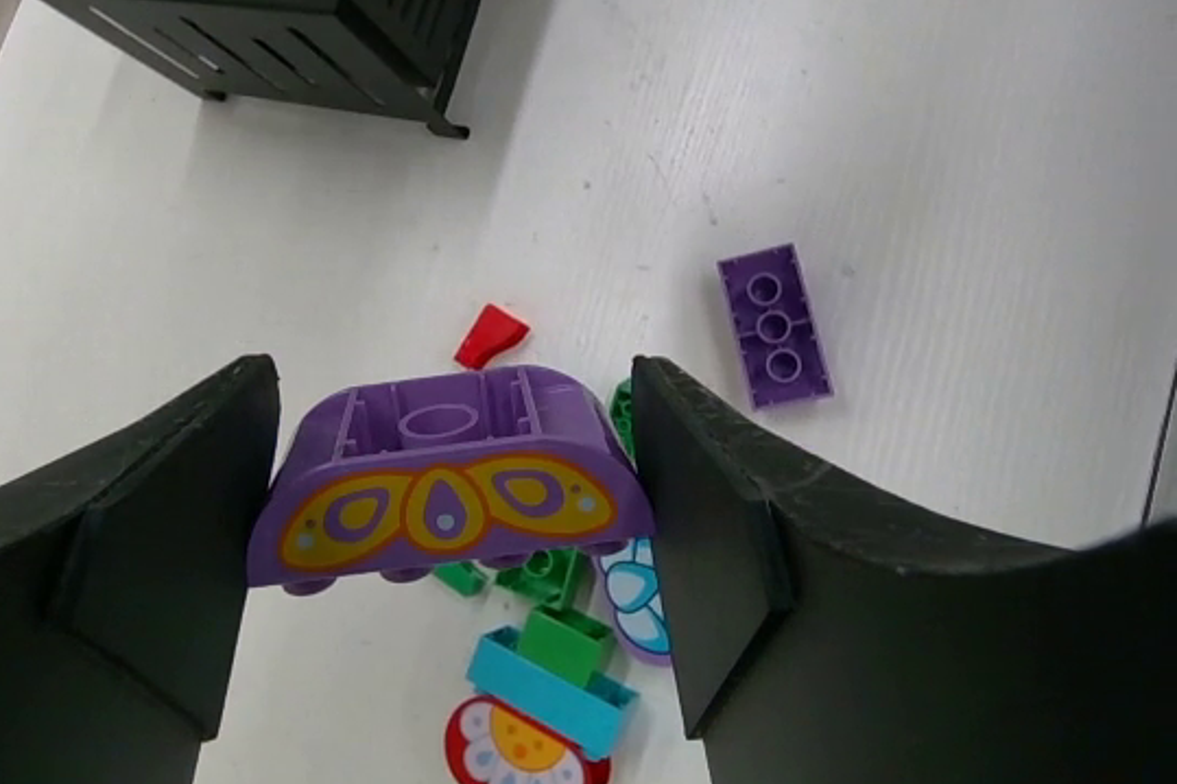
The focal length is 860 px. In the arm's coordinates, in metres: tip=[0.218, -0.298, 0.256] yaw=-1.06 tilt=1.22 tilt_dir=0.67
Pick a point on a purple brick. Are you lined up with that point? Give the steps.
Purple brick: pixel (776, 335)
Spot straight below the gripper: (451, 376)
Error right in the picture ≈ 0.038 m
Error up in the picture ≈ 0.052 m
Picture right, in the arm's axes = (cos(yaw), sin(yaw)) = (cos(-1.06), sin(-1.06)) = (0.489, -0.872)
Picture up, in the arm's axes = (-sin(yaw), cos(yaw)) = (0.872, 0.489)
Move = error right × picture right + error up × picture up = 0.038 × (0.489, -0.872) + 0.052 × (0.872, 0.489) = (0.064, -0.008) m
New position = tip + move = (0.218, -0.298) + (0.064, -0.008) = (0.282, -0.306) m
Distance to move = √(0.064² + (-0.008)²) = 0.064 m
Lined up (within 0.02 m)? 0.064 ≥ 0.02, so no
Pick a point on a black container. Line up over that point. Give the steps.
Black container: pixel (359, 20)
Spot straight below the gripper: (451, 376)
Error right in the picture ≈ -0.102 m
Error up in the picture ≈ 0.176 m
Picture right, in the arm's axes = (cos(yaw), sin(yaw)) = (cos(-1.06), sin(-1.06)) = (0.489, -0.872)
Picture up, in the arm's axes = (-sin(yaw), cos(yaw)) = (0.872, 0.489)
Move = error right × picture right + error up × picture up = -0.102 × (0.489, -0.872) + 0.176 × (0.872, 0.489) = (0.104, 0.175) m
New position = tip + move = (0.218, -0.298) + (0.104, 0.175) = (0.322, -0.123) m
Distance to move = √(0.104² + 0.175²) = 0.204 m
Lined up already (within 0.02 m)? 0.204 ≥ 0.02, so no
